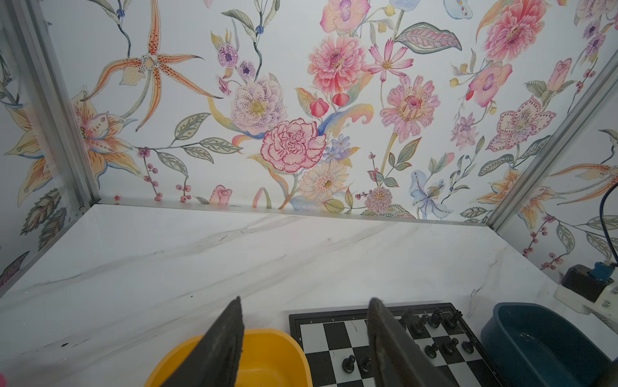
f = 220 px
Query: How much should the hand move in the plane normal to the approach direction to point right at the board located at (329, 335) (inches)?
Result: The sideways and vertical offset from the gripper's axis to the board located at (329, 335) is 1.5 inches to the right and 9.4 inches down.
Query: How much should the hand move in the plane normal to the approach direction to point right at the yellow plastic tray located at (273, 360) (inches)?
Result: You'd move 1.6 inches to the left and 8.8 inches down.
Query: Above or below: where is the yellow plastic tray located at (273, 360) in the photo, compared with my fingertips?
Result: In the photo, the yellow plastic tray located at (273, 360) is below the fingertips.
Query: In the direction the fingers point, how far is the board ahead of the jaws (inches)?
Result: Approximately 5.3 inches.
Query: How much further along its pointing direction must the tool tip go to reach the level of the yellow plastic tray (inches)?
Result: Around 3.8 inches forward.
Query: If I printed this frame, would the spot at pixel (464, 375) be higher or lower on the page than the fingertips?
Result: In the frame, the spot at pixel (464, 375) appears lower than the fingertips.
